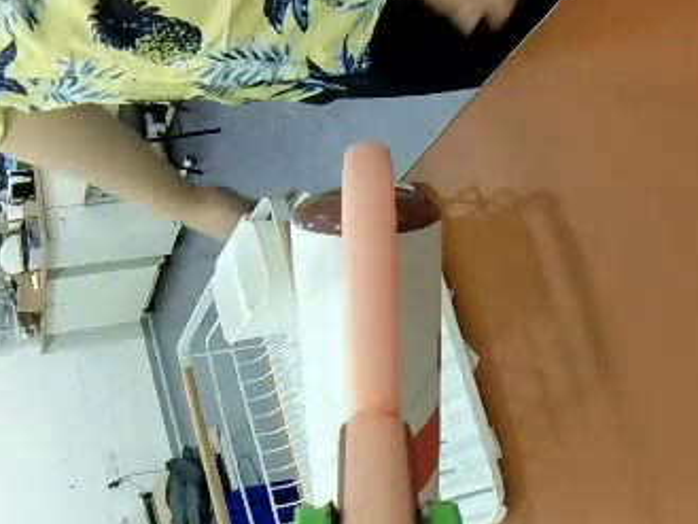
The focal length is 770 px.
depth of the surface at x=13, y=293 relative to the surface at x=590, y=421, how much more
roughly 4639 mm
For the log: distance between the surface at x=13, y=293 and the surface at x=639, y=102?
roughly 5366 mm
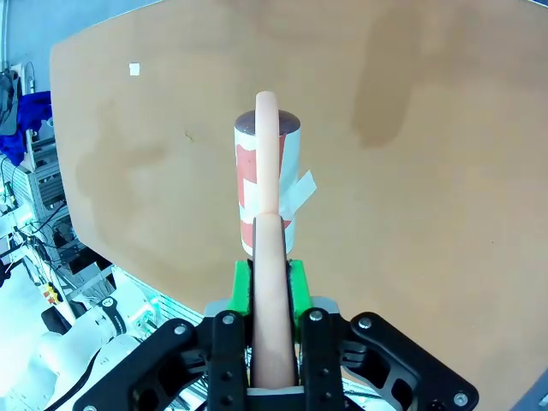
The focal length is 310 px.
depth of the surface at x=51, y=368 relative to the surface at x=409, y=86, how much more
roughly 327 mm
For the log: distance between the surface at x=51, y=368 and the surface at x=295, y=328?
roughly 884 mm
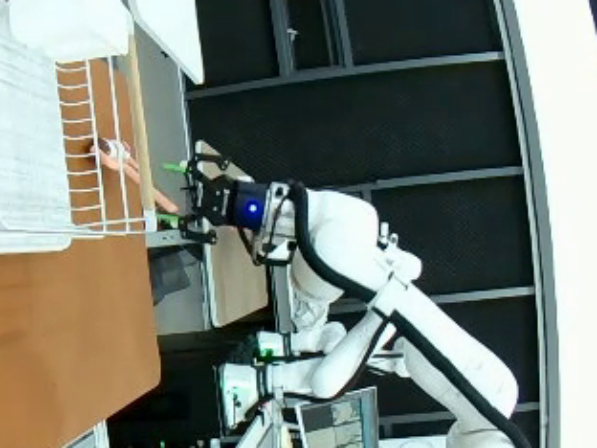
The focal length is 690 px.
For the log: distance between the surface at x=6, y=217 and the surface at x=274, y=425?
roughly 1953 mm
